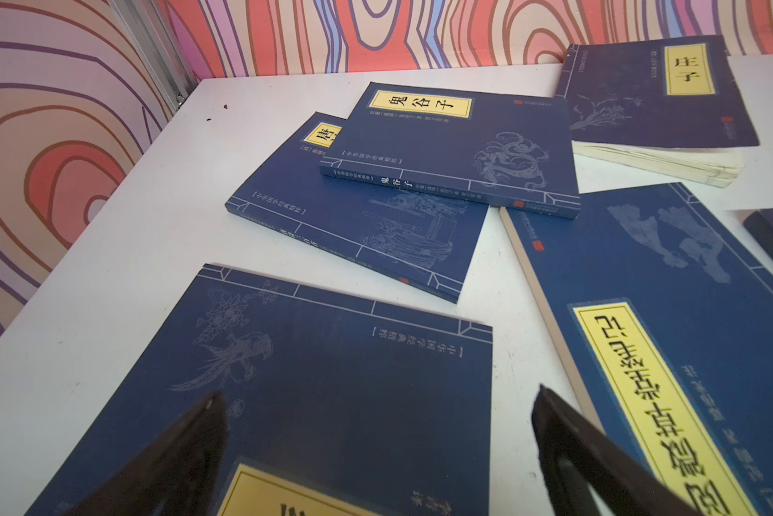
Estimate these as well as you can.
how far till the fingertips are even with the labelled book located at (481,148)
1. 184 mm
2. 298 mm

1

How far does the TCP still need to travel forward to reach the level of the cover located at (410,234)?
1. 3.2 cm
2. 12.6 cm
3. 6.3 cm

2

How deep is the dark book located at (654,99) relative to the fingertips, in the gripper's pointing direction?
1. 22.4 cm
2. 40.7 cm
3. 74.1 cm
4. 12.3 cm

1

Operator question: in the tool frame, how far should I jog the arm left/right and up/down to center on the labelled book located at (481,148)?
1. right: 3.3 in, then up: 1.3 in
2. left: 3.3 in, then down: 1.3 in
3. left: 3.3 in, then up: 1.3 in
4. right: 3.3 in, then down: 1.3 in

1

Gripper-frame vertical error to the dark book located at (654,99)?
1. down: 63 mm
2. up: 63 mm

2

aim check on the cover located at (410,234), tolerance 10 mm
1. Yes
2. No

2

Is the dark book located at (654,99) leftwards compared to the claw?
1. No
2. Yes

1

